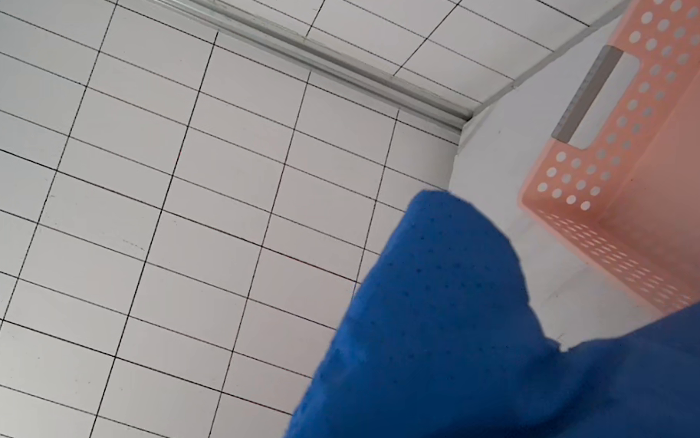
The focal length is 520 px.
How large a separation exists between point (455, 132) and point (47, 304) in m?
0.731

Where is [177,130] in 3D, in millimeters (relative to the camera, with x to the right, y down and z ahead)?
(-278, -131, 801)

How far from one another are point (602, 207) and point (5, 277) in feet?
2.412

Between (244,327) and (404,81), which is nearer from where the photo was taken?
(244,327)

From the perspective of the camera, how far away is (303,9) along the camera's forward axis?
2.748ft

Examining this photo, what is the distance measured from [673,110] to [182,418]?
654 mm

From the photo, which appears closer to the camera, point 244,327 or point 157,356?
point 157,356

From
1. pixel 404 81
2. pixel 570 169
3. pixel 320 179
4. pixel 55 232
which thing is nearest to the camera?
pixel 570 169

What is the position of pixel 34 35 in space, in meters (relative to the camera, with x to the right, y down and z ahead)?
(-0.488, -0.266, 0.748)

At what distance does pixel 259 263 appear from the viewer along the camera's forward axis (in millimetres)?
803

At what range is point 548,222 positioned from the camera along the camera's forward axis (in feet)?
1.700

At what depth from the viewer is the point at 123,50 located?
2.618 ft

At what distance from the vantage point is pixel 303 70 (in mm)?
912

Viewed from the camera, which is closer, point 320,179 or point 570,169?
point 570,169

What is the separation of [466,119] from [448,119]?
3.0 cm

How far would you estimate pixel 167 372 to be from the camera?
2.322 feet

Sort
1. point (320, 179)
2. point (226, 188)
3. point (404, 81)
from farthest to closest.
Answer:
point (404, 81) > point (320, 179) > point (226, 188)

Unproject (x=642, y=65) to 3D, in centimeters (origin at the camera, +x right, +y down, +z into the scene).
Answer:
(24.3, -11.8, 53.5)

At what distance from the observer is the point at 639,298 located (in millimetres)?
390

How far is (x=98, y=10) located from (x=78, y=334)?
1.576 feet

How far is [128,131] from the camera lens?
770 millimetres

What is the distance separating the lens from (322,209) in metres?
0.866

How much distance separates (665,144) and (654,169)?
21mm
